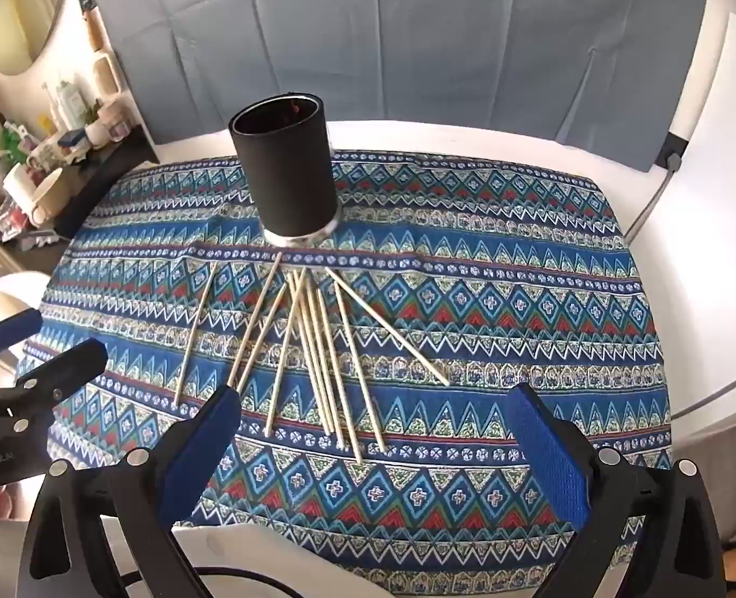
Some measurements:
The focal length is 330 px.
Guess how far the point at (362, 115) is from the lens. Report lengths in inches.
The camera is 21.8 in from the point at (362, 115).
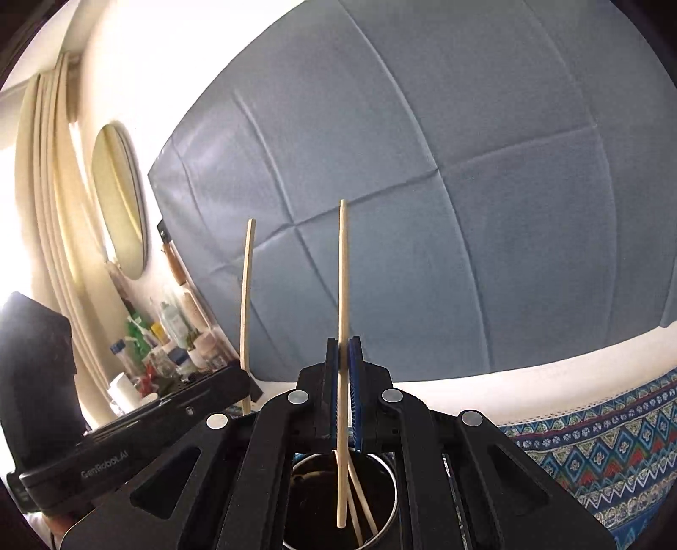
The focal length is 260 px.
Guess how far the point at (191, 133) is from the lens. Report lengths in inches.
The camera is 14.8 in from the point at (191, 133).
